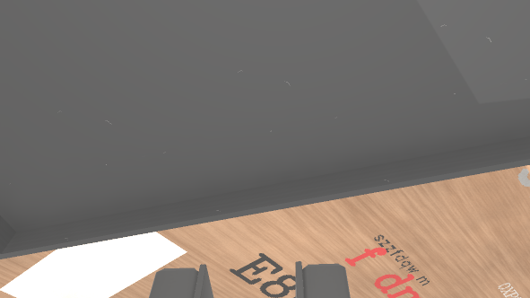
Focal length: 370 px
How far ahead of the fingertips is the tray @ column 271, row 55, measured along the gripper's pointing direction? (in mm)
60 mm more.
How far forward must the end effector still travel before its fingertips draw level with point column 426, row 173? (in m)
About 0.049 m along the axis.
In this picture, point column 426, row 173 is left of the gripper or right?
It's right for point column 426, row 173.
